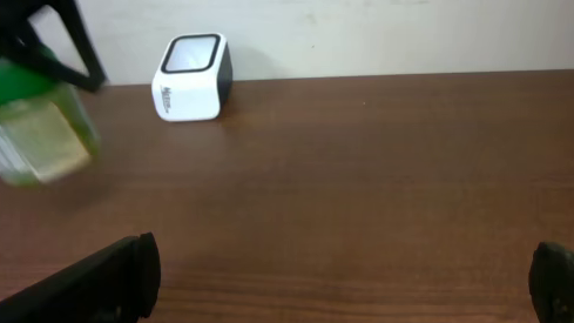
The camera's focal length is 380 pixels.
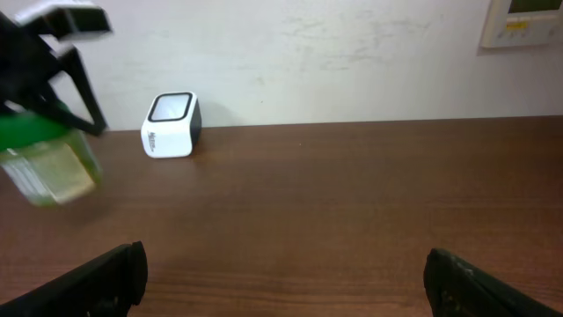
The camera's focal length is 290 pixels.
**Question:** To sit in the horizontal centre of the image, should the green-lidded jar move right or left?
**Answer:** Right

